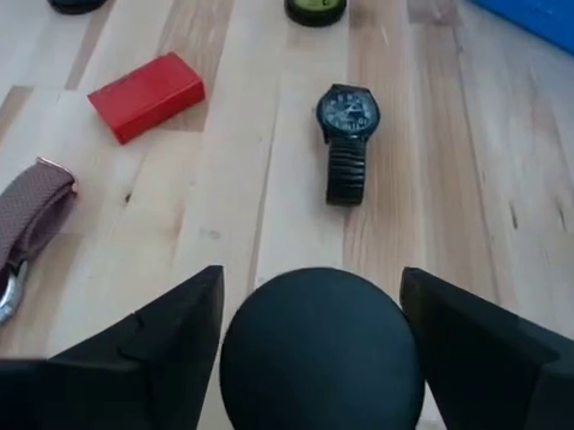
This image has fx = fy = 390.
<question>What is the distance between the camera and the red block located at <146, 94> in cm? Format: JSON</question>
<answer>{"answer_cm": 22.9}</answer>
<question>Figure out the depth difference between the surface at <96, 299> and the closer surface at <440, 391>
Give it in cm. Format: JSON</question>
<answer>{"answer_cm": 10.4}</answer>
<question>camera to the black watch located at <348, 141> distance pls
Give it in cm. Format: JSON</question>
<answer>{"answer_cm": 21.4}</answer>
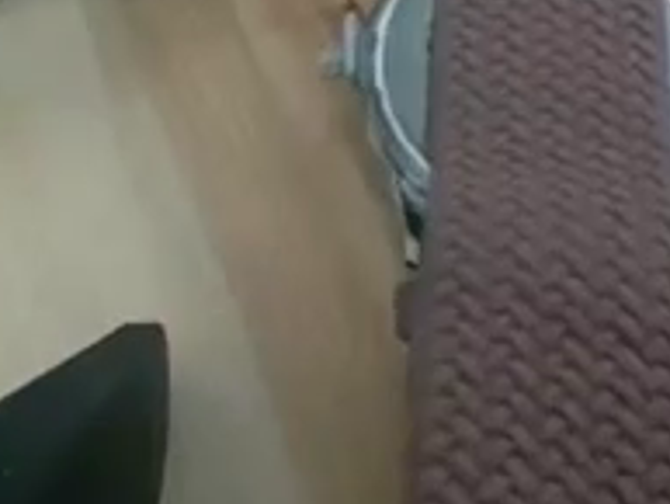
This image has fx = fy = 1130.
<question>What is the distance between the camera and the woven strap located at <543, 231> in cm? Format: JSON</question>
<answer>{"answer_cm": 9.2}</answer>
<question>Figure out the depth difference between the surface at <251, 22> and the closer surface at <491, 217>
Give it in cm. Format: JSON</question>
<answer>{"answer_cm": 3.4}</answer>
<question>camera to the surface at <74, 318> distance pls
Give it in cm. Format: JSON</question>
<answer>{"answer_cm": 11.3}</answer>
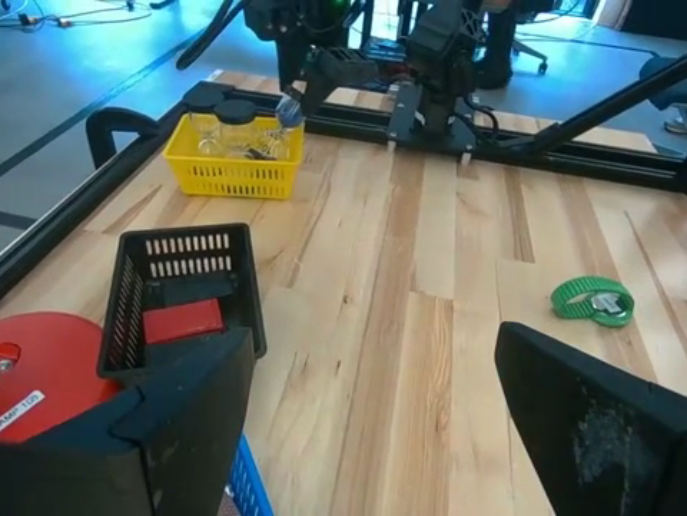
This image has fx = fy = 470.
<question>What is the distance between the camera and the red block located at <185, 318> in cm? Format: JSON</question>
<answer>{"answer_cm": 38.6}</answer>
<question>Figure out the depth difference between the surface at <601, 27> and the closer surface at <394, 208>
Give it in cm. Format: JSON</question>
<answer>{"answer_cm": 339.9}</answer>
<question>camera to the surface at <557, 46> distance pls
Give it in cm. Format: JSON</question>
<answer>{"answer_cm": 365.8}</answer>
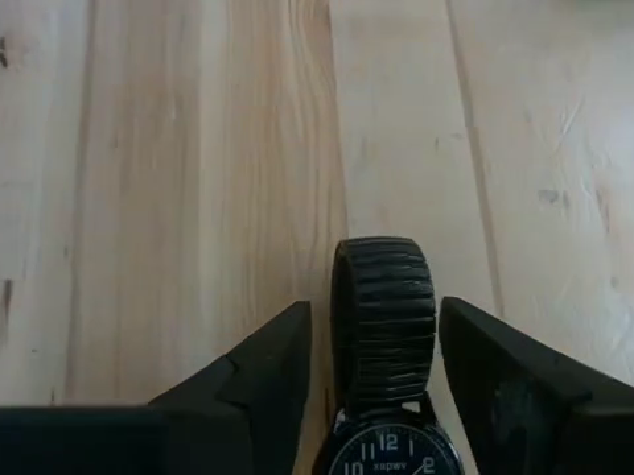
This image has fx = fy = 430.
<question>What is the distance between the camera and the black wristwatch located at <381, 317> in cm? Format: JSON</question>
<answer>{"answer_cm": 9.7}</answer>
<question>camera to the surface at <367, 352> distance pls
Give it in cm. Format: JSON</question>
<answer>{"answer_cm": 9.8}</answer>
